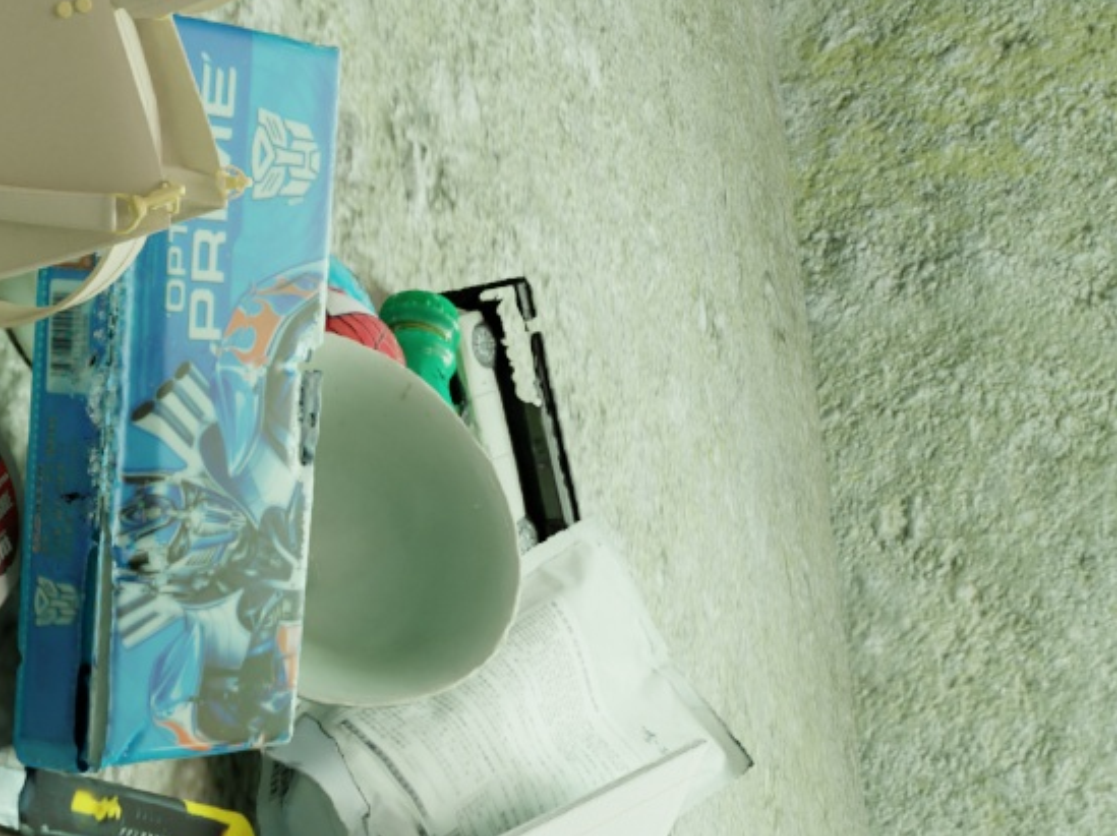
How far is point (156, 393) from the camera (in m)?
0.573
